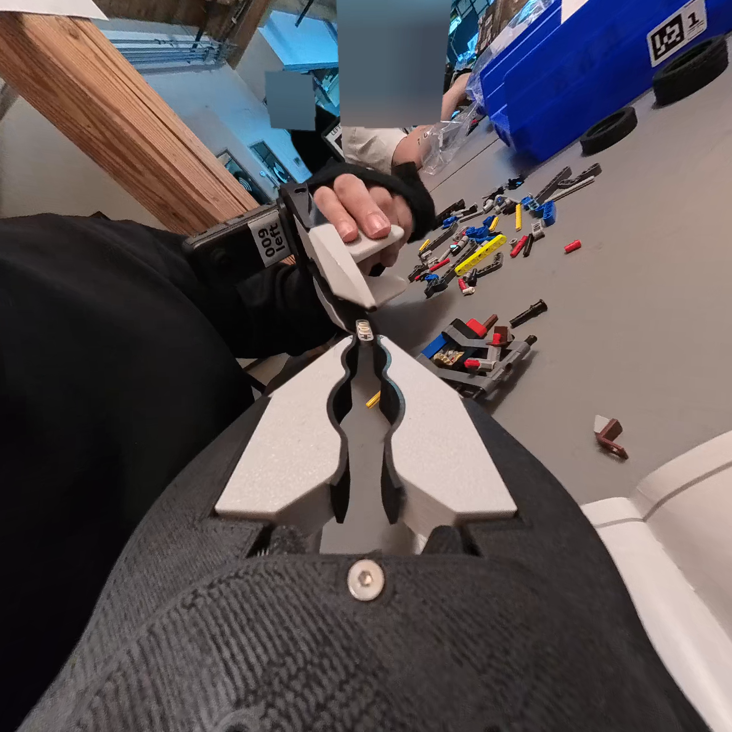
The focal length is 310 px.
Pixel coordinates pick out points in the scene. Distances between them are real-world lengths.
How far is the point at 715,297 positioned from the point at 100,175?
3.844 m

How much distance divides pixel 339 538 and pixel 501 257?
265mm

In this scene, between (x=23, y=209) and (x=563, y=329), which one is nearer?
(x=563, y=329)

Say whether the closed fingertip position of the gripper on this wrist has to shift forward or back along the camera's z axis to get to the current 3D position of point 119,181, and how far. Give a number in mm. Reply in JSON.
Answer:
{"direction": "forward", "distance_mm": 629}

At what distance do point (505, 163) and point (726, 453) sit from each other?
508 mm

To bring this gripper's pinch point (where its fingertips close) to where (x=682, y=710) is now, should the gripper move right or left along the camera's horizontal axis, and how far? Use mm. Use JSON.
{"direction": "right", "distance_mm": 42}

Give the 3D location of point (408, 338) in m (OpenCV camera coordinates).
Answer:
(0.042, -0.027, 0.302)

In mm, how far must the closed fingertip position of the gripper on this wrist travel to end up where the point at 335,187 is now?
132

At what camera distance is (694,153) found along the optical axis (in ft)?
0.685

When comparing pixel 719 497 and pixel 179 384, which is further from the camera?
pixel 179 384

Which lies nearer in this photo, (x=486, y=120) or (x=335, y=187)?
(x=335, y=187)

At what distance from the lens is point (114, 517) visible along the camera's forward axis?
0.748ft

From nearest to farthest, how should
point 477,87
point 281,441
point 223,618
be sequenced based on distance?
point 223,618, point 281,441, point 477,87

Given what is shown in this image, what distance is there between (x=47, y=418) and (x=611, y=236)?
41.6 cm

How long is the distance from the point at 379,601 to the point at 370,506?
153 mm

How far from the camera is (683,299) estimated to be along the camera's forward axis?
14.7 centimetres

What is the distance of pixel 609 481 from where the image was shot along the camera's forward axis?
0.120 meters

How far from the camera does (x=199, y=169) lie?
788 millimetres

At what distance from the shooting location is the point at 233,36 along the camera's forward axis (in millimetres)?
3949

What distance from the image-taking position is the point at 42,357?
23.3 cm

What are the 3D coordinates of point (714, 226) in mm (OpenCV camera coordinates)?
(184, -74, 162)

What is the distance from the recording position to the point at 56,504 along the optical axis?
20.8 cm

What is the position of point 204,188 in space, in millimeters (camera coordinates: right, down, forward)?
(-412, -453, 782)

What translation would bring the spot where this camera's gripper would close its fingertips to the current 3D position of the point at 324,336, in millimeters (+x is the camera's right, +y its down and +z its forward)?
(-57, -26, 266)

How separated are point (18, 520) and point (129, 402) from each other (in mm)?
97

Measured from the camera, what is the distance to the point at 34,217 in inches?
12.09

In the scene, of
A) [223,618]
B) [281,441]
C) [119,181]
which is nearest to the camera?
[223,618]
